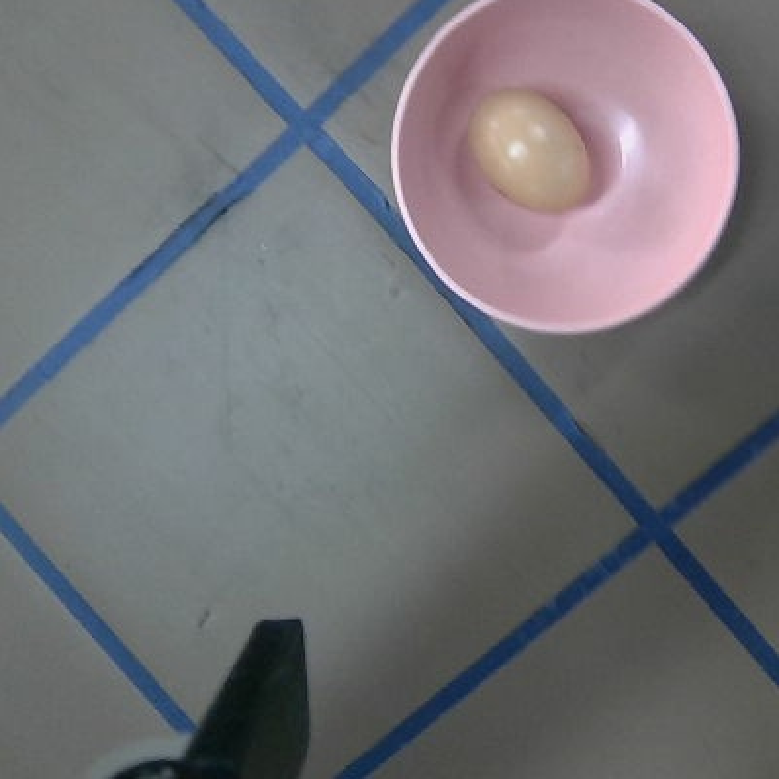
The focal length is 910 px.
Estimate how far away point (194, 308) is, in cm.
41.8
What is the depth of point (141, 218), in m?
0.419
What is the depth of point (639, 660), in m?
0.402
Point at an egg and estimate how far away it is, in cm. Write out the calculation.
Location: (527, 147)
Edges: (480, 100), (580, 200)
Size in pixels = sqrt((580 - 480)^2 + (200 - 100)^2) = 141 px
True size: about 5.9 cm
Depth = focal length * true size / size in pixels = 910 * 5.9 / 141 = 38.1 cm
